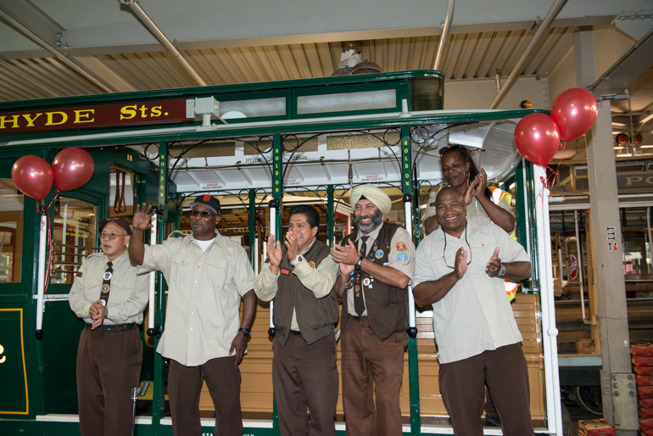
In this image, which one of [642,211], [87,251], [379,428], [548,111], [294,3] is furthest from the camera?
[642,211]

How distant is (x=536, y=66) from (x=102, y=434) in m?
11.1

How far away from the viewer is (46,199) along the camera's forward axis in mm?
4469

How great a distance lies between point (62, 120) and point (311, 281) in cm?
339

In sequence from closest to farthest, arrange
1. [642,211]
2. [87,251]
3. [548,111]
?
[548,111] → [87,251] → [642,211]

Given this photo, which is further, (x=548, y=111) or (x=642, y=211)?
(x=642, y=211)

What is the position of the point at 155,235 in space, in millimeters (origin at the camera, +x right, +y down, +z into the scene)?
(-1637, 166, 4070)

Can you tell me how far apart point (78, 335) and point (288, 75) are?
306 inches

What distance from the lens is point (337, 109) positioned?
14.5 feet

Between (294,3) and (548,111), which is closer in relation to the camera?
(548,111)

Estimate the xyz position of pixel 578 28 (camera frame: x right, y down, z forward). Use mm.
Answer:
(4800, -3606, 8086)

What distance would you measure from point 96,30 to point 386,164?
5065 mm

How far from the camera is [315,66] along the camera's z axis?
10078 millimetres

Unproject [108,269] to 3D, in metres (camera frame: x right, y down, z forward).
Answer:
(-2.06, 0.48, 4.00)

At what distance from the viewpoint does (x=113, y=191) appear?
636 cm

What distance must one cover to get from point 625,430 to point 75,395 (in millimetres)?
8047

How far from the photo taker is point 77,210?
4922mm

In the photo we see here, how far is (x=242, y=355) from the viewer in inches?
142

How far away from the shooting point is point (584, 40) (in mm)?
7926

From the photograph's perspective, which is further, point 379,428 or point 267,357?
point 267,357

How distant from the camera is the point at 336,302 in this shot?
343 cm

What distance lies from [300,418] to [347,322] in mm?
818

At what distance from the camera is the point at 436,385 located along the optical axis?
14.1 ft
